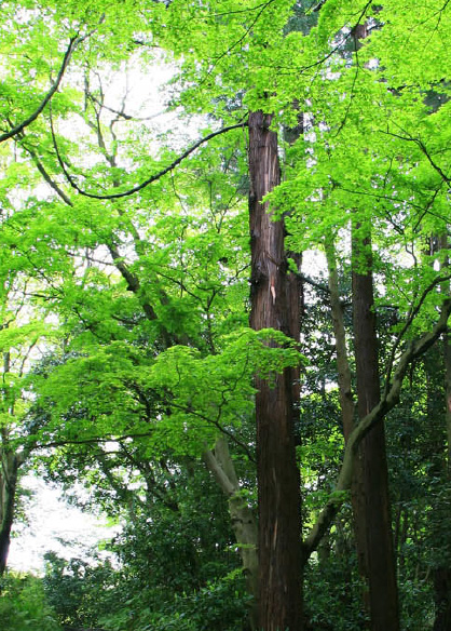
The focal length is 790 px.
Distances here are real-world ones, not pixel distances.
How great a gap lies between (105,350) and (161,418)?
1411 mm

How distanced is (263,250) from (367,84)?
250 cm

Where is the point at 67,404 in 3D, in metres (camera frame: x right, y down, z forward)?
(-1.73, 1.00, 8.78)

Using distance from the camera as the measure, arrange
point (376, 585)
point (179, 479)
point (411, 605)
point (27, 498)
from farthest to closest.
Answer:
1. point (27, 498)
2. point (179, 479)
3. point (411, 605)
4. point (376, 585)

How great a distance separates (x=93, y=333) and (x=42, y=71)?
9.29 ft

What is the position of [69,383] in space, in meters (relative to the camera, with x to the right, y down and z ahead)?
(-1.69, 0.76, 8.72)

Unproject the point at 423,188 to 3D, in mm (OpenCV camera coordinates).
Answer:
(1888, -1186, 7597)

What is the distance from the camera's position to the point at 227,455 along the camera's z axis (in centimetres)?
1087

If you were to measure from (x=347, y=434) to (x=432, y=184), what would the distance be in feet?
9.74

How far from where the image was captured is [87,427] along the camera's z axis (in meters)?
9.29

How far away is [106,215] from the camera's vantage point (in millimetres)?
9012

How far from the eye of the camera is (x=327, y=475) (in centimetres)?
1237

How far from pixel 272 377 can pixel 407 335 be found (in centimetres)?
172

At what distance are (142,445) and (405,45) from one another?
521cm

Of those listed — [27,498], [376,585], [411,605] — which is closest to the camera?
[376,585]

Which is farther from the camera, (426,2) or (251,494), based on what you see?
(251,494)

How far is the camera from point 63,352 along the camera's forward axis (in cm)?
1481

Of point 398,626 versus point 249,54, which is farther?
point 398,626

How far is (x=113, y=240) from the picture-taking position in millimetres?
9350

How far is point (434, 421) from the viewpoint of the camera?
1319 centimetres

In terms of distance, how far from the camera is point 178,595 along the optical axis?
35.2ft

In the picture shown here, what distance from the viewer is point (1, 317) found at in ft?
49.5

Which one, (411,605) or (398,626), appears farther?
(411,605)
